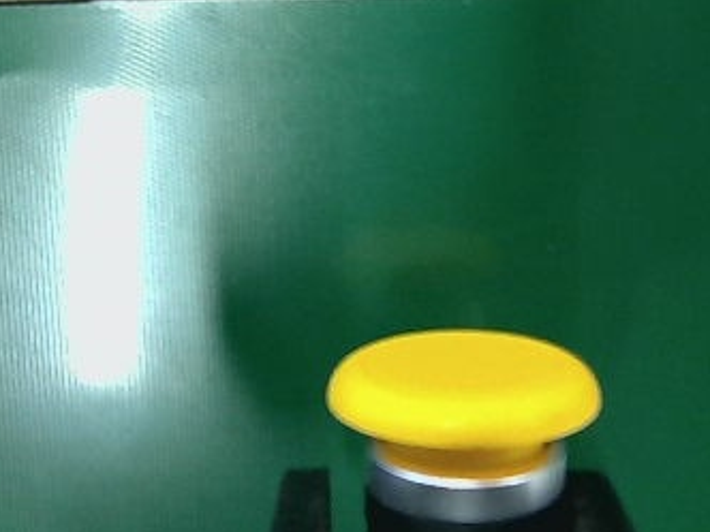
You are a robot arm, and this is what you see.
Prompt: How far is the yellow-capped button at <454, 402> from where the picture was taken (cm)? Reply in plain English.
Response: From the viewpoint of this photo, the yellow-capped button at <454, 402> is 14 centimetres away.

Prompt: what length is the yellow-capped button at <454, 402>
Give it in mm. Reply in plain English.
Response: From one end to the other, the yellow-capped button at <454, 402> is roughly 40 millimetres.

